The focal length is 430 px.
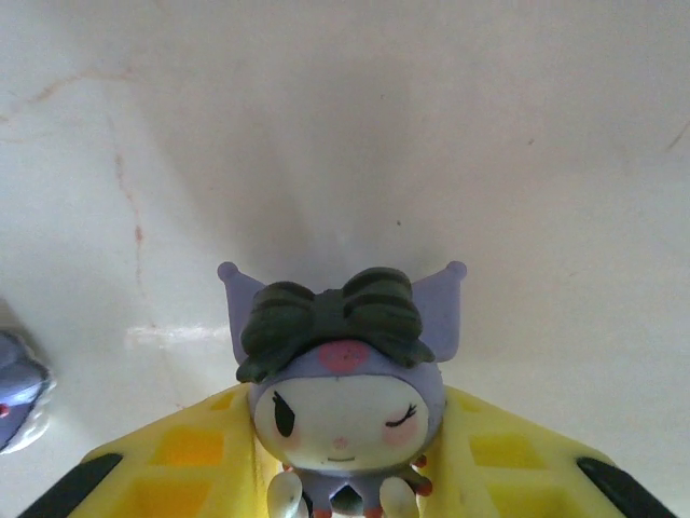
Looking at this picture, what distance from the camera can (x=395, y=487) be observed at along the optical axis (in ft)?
0.237

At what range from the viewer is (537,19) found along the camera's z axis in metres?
0.085

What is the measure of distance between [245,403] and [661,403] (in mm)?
111

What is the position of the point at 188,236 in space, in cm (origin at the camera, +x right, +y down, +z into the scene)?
(-3.6, -0.5, 9.9)

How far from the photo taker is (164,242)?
99 mm

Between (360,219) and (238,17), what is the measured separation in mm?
49

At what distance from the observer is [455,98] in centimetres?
9.0

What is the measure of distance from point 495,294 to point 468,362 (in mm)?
20

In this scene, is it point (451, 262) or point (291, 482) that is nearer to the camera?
point (291, 482)

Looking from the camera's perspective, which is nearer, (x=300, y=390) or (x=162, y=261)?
(x=300, y=390)

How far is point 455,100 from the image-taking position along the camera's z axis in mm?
90

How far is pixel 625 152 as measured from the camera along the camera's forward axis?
3.68 inches

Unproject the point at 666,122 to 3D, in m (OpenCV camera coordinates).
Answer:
(0.071, -0.030, 0.092)

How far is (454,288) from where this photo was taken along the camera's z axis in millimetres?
90

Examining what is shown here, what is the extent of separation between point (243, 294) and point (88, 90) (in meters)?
0.054

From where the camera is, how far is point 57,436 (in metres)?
0.116

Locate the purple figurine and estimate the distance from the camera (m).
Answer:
(343, 381), 0.069 m

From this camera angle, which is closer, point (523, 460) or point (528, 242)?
point (523, 460)
